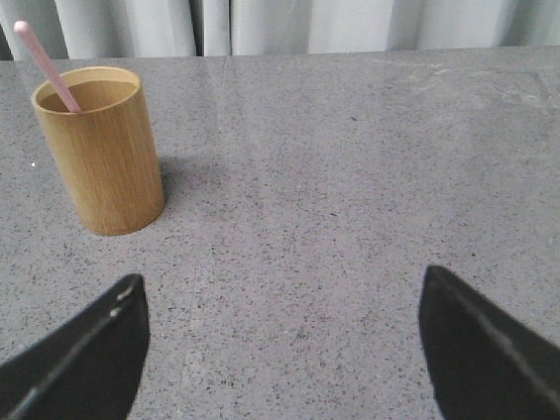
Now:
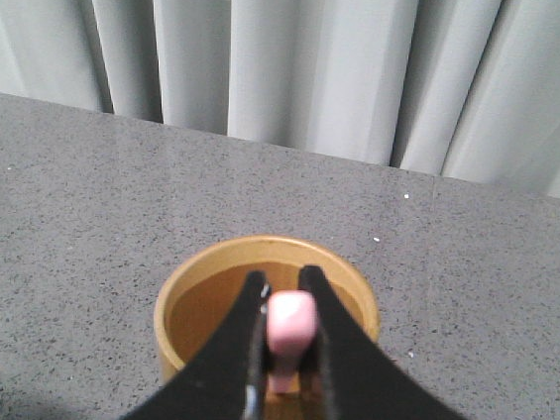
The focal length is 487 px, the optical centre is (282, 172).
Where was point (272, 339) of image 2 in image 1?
moved
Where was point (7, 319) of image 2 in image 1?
out of view
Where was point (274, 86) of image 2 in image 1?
[95, 11]
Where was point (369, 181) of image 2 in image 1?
[180, 67]
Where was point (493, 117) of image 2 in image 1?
[248, 5]
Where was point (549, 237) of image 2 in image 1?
[296, 75]
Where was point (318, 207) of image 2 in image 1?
[145, 88]
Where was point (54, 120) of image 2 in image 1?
out of view
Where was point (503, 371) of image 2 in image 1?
[256, 141]
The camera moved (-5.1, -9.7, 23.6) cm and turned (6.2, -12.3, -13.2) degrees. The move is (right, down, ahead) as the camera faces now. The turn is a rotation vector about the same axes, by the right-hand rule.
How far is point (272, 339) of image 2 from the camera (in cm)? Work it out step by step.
Match in image 1: it moved, so can't triangulate
Estimated depth: about 8.6 cm
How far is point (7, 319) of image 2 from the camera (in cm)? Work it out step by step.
Match in image 1: out of view, so can't triangulate
Estimated depth: about 32.8 cm
